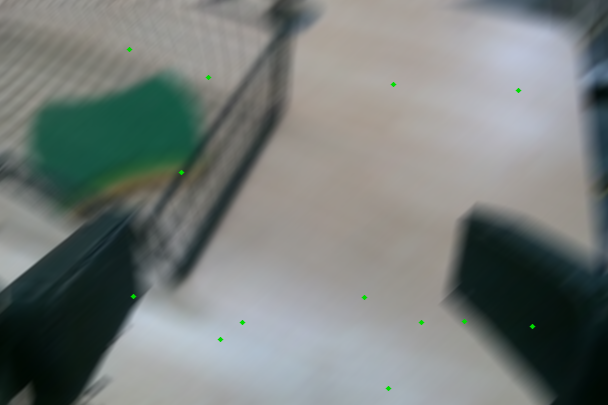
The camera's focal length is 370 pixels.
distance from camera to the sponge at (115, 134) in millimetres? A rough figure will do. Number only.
226

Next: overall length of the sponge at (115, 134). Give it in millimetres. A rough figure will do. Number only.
101

